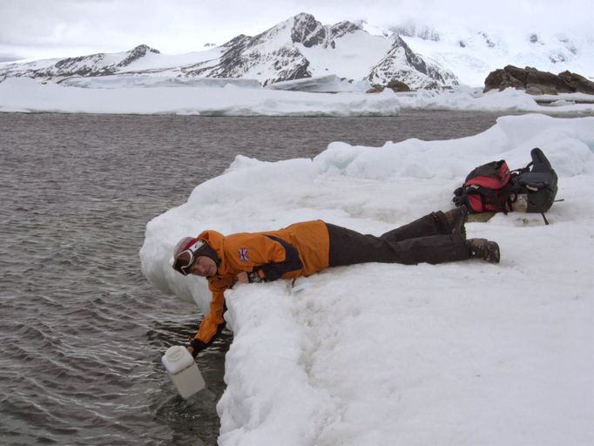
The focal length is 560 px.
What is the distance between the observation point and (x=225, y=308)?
5.36m

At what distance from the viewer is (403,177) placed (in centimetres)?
985

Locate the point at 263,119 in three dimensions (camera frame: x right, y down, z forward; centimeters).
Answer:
(-224, -691, 3778)

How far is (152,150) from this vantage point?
2158cm

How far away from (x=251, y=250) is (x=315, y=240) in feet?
1.96

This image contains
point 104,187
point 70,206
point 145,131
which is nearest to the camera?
point 70,206

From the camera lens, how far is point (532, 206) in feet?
21.4

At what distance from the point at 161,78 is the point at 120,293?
5825 centimetres

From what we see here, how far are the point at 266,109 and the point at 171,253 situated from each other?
1432 inches

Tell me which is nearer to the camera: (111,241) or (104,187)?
(111,241)

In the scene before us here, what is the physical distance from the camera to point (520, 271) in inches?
192

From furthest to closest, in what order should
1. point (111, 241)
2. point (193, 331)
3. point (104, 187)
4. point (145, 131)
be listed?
1. point (145, 131)
2. point (104, 187)
3. point (111, 241)
4. point (193, 331)

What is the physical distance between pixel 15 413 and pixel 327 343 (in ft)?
9.64

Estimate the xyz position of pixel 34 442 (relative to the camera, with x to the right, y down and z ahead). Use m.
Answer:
(-2.09, 1.75, 4.50)

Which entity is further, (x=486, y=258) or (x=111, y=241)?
(x=111, y=241)

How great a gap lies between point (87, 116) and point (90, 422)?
37948 millimetres

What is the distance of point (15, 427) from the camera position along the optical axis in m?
4.67

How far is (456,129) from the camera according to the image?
30.9 meters

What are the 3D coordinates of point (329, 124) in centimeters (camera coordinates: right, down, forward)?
(201, -609, 3481)

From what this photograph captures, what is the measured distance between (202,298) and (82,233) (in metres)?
4.48

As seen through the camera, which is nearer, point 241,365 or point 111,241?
point 241,365

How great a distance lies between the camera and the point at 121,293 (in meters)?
7.43

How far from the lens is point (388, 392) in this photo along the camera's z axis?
304cm
